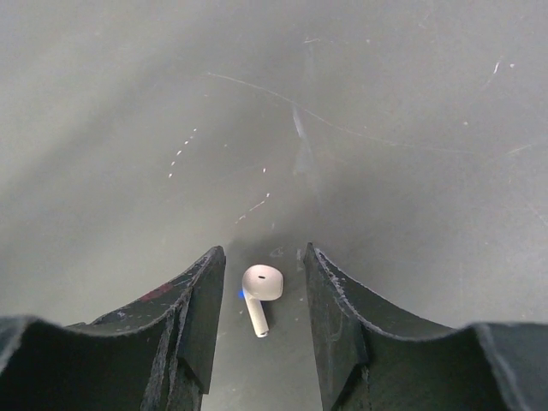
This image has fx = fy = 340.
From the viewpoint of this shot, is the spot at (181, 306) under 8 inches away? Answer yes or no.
yes

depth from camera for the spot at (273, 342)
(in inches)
5.8

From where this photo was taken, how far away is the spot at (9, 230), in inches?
7.1

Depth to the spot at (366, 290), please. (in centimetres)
9.6

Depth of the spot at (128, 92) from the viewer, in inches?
7.0

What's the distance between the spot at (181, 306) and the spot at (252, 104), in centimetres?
11.0

